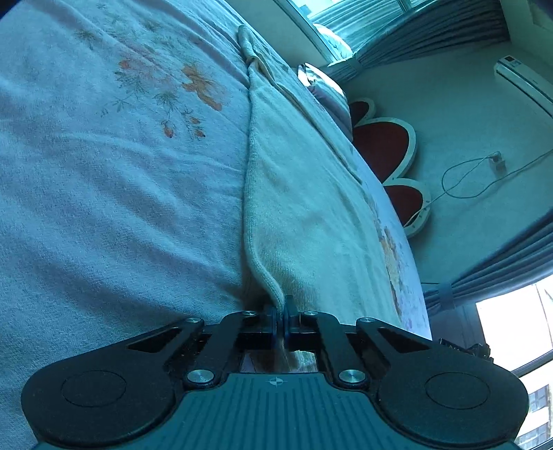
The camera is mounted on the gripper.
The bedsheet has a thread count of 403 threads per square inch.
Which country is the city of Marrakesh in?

Morocco

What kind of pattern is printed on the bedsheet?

Orange-brown flowers and leaves

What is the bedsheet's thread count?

The bedsheet's thread count is 403 threads per square inch.

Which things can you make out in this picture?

I can see a bed with a blue sheet, a pale green cloth, a headboard, curtains, windows, a cable on the wall and a black gripper.

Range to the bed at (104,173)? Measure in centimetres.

9.6 centimetres

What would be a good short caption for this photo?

A gripper over a bed in a bedroom

